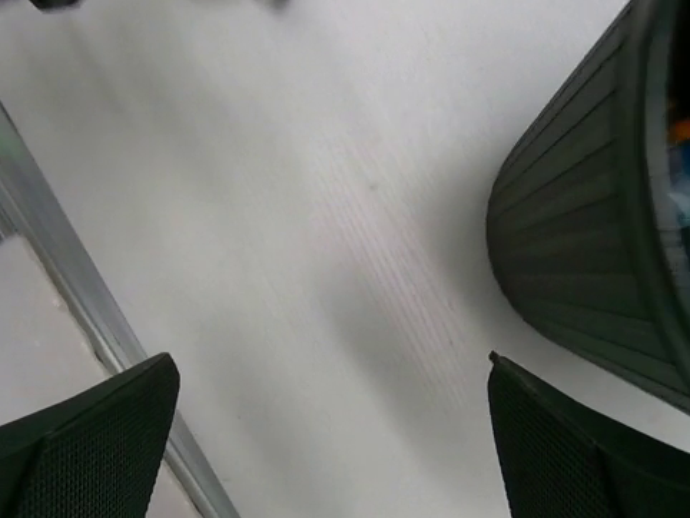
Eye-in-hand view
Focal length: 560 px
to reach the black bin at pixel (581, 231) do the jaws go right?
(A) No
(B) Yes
B

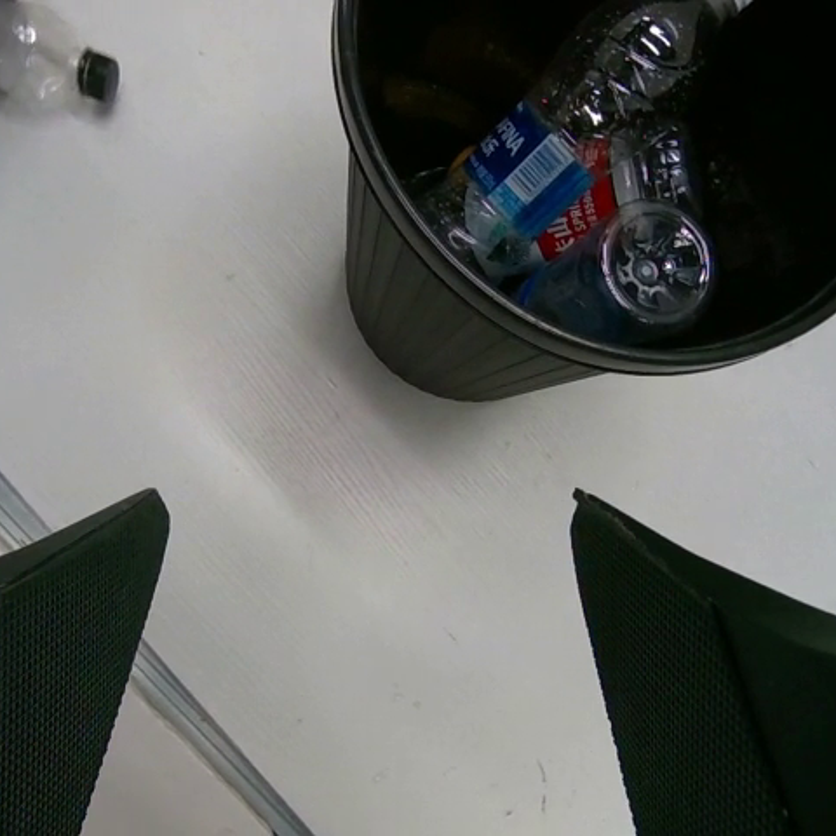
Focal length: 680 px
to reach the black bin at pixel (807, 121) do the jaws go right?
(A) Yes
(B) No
A

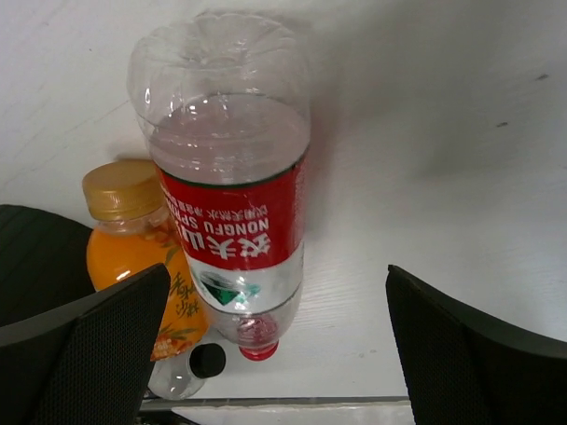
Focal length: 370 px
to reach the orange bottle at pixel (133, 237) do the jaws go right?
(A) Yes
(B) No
B

